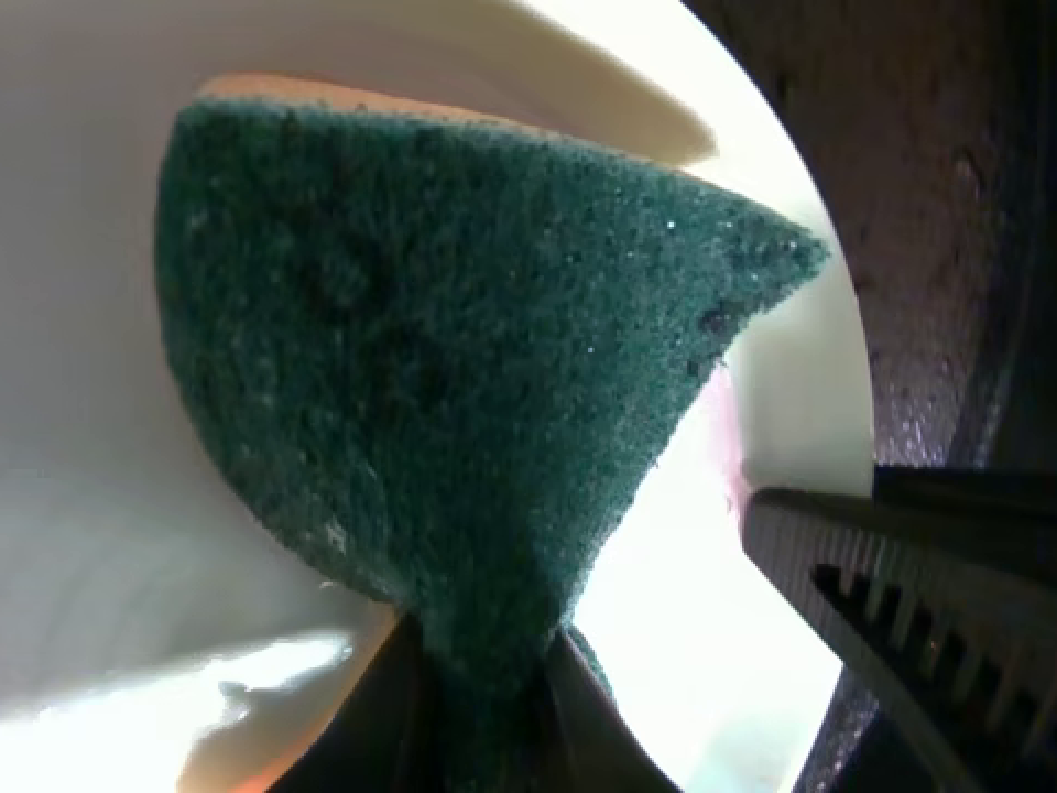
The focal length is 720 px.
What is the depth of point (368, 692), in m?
0.07
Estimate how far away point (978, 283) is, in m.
0.15
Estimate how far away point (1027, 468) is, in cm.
18.3
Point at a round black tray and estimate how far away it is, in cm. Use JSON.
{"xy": [974, 111], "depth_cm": 13.9}
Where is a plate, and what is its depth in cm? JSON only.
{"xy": [45, 609], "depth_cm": 8.7}
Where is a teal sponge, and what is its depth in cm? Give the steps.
Location: (461, 294)
Edges: (174, 136), (647, 470)
Size in pixels = sqrt((647 - 174)^2 + (470 - 136)^2) = 579 px
Real size ≈ 6.7 cm
Depth = focal length * real size / size in pixels = 720 * 6.7 / 579 = 8.3 cm
